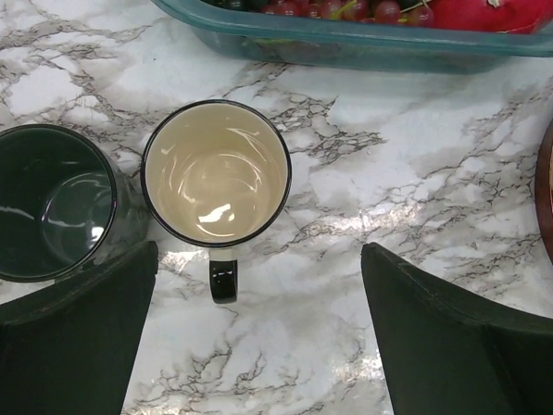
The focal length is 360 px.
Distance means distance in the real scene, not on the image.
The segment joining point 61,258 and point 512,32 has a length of 37.7 centimeters.
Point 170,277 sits 28.4 centimeters from the camera.
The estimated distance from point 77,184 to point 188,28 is 16.6 centimeters.
